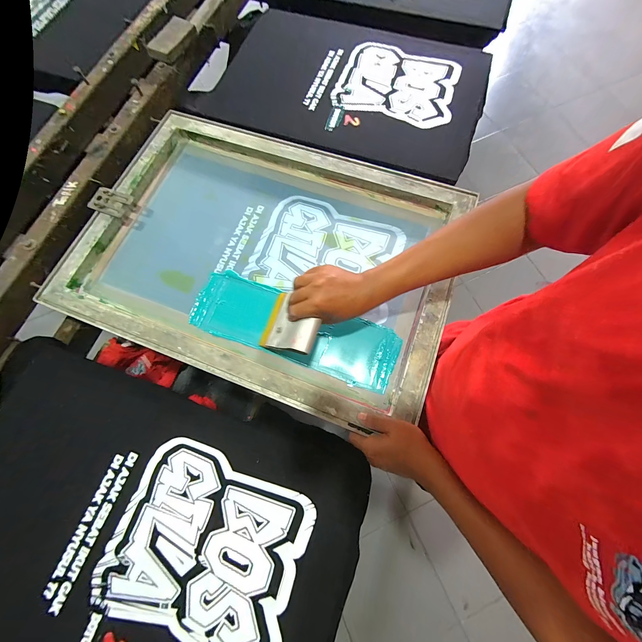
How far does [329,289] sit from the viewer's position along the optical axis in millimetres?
376

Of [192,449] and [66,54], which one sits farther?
[66,54]

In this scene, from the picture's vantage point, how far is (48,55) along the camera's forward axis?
0.751 metres

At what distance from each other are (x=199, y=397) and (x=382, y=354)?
2.439ft

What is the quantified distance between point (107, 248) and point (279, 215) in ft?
1.094

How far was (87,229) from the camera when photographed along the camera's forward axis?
0.523 meters

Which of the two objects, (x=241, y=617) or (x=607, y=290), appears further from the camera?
(x=241, y=617)

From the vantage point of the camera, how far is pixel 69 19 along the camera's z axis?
768 millimetres

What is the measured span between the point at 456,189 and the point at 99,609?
85.4 centimetres

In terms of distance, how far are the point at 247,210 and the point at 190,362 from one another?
315mm

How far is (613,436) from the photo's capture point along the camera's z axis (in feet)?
0.590

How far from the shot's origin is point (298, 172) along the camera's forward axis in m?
0.576

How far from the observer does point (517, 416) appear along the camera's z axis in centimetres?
25.9

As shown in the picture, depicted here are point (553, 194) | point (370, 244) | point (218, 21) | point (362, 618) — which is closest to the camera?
point (553, 194)

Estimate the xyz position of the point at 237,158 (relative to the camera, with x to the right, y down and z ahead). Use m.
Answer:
(-0.177, -0.344, 0.592)

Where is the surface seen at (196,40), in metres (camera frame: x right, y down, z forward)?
(-0.302, -0.682, 0.676)

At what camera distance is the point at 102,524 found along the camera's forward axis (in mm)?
405

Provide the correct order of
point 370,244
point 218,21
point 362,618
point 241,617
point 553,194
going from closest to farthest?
point 553,194, point 241,617, point 370,244, point 218,21, point 362,618

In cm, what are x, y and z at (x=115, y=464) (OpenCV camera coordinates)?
(-31.4, 21.8, 42.5)

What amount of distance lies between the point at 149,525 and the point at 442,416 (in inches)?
17.42

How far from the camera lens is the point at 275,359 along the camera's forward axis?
1.544 ft

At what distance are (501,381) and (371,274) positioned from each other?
204mm
